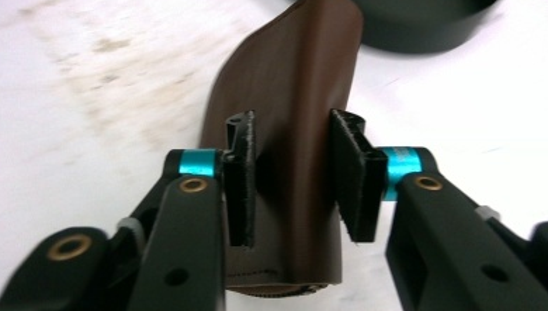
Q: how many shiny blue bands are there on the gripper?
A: two blue bands
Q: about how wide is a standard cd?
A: a standard cd is about 12 cm across.
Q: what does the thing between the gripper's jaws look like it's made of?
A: it looks like it's made of leather.
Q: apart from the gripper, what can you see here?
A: a brown pouch-like item, a dark rounded object, a whitish surface
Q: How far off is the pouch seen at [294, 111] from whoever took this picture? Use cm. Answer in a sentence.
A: The distance between the lens and the pouch seen at [294, 111] is 10.4 centimeters.
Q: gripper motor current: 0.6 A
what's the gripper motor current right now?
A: the gripper motor current is 0.6 A.
